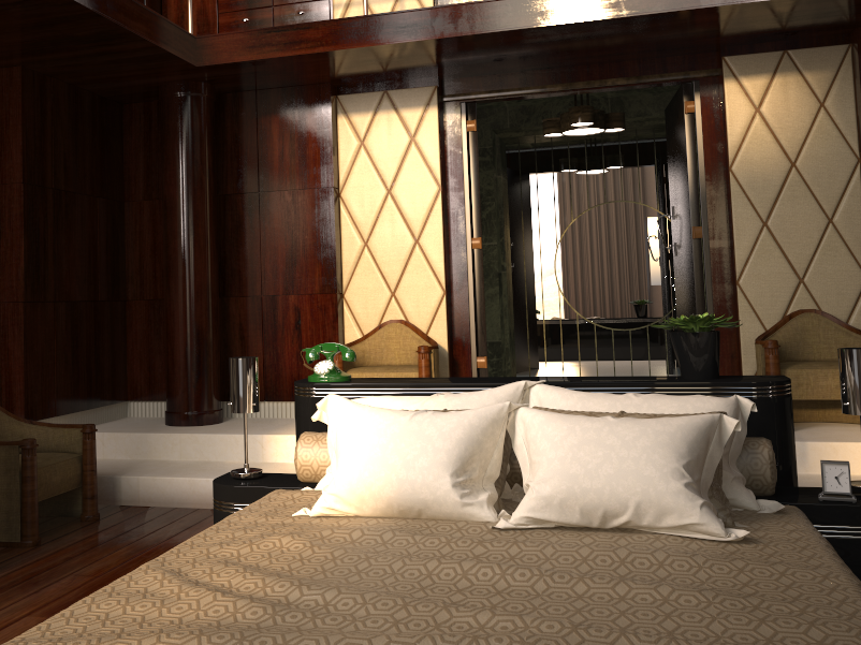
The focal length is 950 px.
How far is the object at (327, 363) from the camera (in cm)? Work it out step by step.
Edge pixels: (301, 356), (356, 356)
Real size ≈ 19.1 cm
Size in pixels = 356 - 301 = 55 px
Depth = focal length × real size / size in pixels = 950 × 19.1 / 55 = 329.9 cm
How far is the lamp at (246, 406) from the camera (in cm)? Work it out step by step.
Edge pixels: (246, 356), (246, 479)
Real size ≈ 40.4 cm
Size in pixels = 479 - 356 = 123 px
Depth = focal length × real size / size in pixels = 950 × 40.4 / 123 = 312.0 cm
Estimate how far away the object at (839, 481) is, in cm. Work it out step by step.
Edge pixels: (836, 460), (836, 502)
Real size ≈ 11.1 cm
Size in pixels = 502 - 460 = 42 px
Depth = focal length × real size / size in pixels = 950 × 11.1 / 42 = 251.1 cm
